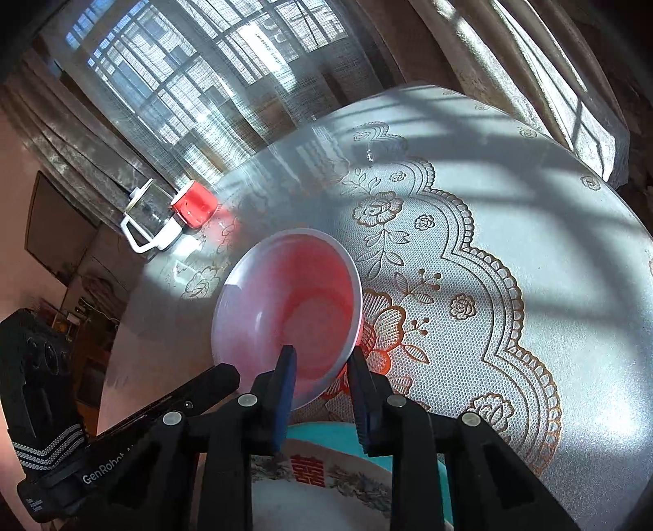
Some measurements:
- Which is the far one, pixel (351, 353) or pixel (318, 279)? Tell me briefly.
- Pixel (318, 279), by depth.
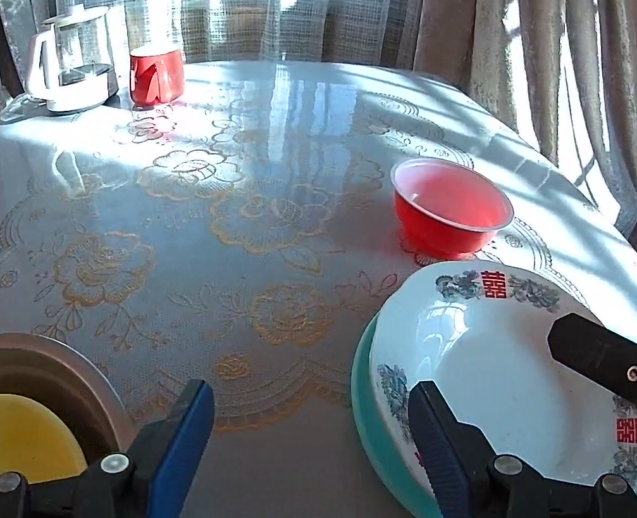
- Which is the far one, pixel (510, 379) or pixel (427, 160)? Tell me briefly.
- Pixel (427, 160), by depth.
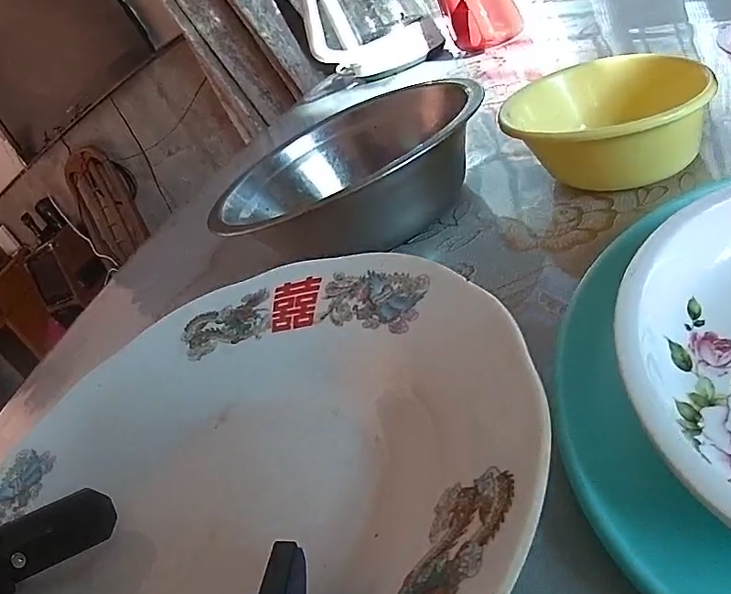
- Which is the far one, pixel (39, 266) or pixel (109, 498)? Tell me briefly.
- Pixel (39, 266), by depth.
